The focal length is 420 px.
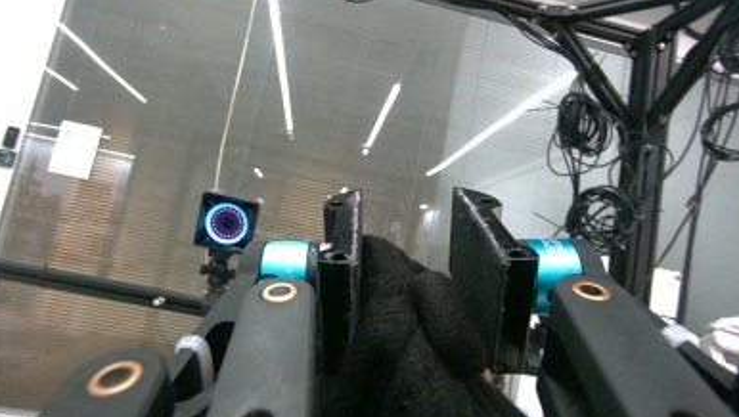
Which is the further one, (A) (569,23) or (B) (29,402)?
(B) (29,402)

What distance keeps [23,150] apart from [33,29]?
2.042 feet

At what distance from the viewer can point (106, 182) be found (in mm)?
2220

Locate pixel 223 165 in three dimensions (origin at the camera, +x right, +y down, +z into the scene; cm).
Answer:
(-82.7, -24.3, 233.5)

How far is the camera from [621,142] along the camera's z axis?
1.190m

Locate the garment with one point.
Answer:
[410,364]

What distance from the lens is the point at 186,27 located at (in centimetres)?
231.9

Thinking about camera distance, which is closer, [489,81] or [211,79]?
[211,79]

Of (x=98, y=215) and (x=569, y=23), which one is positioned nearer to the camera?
(x=569, y=23)

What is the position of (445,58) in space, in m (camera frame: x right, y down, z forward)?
(0.472, -0.938, 2.600)

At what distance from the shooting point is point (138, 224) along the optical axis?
2.243 meters

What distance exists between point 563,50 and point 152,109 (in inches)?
81.16

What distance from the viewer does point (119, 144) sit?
7.346 ft

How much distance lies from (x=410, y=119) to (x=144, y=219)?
1628mm

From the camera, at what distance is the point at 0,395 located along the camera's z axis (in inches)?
84.81

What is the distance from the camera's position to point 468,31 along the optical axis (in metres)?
2.630

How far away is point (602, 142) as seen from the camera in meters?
1.193

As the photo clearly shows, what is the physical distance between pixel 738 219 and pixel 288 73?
124.85 inches
